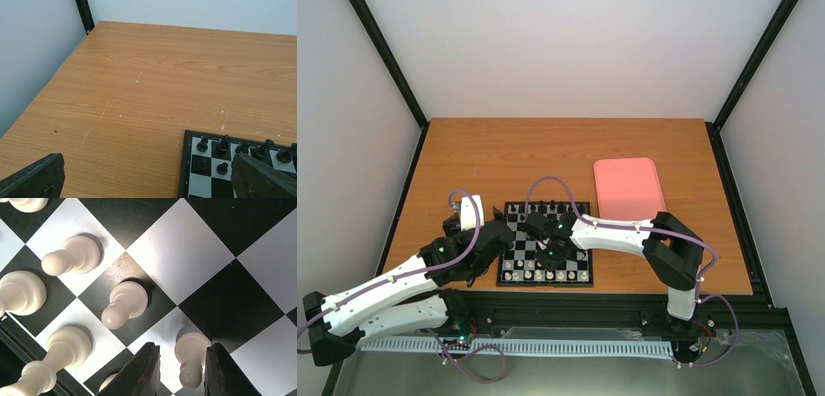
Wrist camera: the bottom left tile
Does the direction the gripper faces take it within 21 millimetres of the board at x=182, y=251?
No.
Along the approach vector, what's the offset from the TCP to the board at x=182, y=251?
About 2.1 centimetres.
